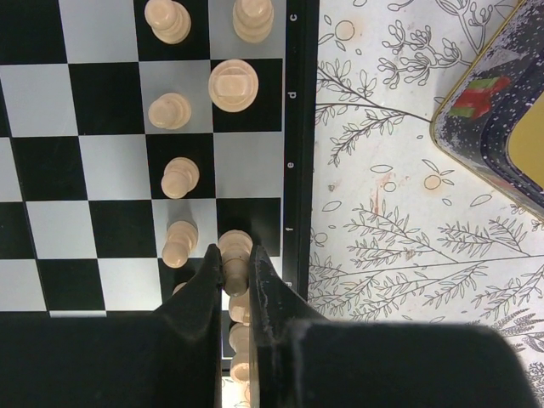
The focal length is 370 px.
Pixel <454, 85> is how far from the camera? 18.7 centimetres
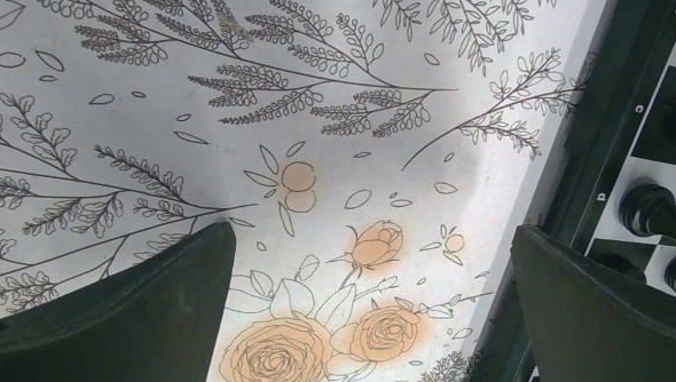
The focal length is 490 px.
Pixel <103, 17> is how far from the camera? 12.5 centimetres
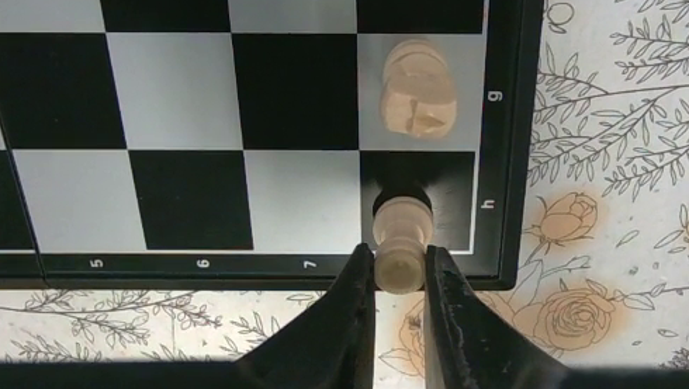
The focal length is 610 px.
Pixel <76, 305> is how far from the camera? 21.5 centimetres
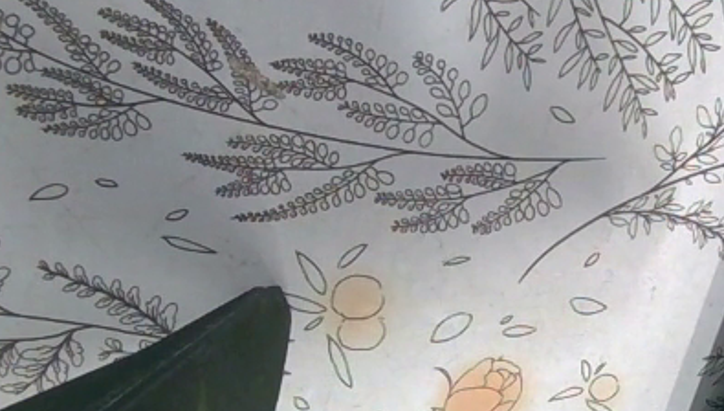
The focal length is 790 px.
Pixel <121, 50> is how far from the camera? 13.8 centimetres
